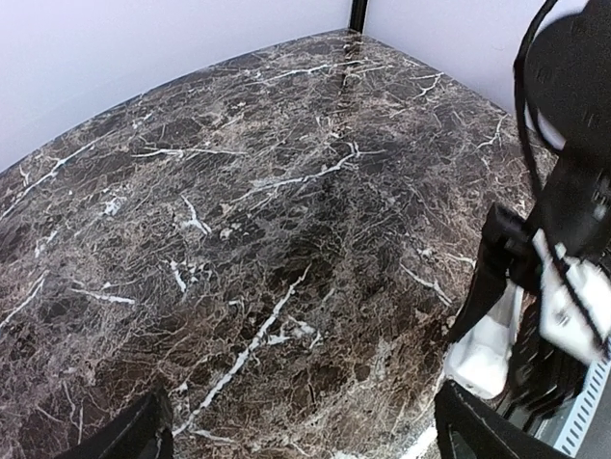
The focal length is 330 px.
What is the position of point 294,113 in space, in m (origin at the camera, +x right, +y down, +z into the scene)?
(-0.017, -0.181, 0.495)

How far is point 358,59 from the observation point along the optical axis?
64.2cm

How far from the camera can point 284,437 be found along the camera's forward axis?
0.779ft

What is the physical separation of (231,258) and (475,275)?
9.34 inches

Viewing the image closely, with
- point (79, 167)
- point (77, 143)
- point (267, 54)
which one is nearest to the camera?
point (79, 167)

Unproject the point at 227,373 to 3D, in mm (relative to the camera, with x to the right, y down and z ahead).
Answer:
(-68, 127, 267)

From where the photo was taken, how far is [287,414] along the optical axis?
250 millimetres

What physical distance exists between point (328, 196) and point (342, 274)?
0.11 metres

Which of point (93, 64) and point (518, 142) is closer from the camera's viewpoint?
point (93, 64)

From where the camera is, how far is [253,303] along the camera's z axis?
309 millimetres

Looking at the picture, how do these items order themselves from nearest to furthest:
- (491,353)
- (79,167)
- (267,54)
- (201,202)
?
(491,353)
(201,202)
(79,167)
(267,54)

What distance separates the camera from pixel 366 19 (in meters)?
0.80

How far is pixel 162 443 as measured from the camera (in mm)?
80

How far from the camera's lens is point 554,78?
97 millimetres

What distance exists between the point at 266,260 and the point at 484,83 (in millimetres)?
671

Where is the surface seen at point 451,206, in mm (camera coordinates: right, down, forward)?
(190, -29, 402)

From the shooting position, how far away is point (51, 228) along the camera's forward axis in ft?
1.11

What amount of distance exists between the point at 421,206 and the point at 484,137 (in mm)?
241

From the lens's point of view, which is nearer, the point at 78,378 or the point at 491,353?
the point at 491,353

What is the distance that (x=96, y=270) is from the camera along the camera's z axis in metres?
0.31

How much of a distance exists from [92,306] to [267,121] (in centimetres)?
35.1

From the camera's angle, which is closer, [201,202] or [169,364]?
[169,364]

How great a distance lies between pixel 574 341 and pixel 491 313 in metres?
0.12
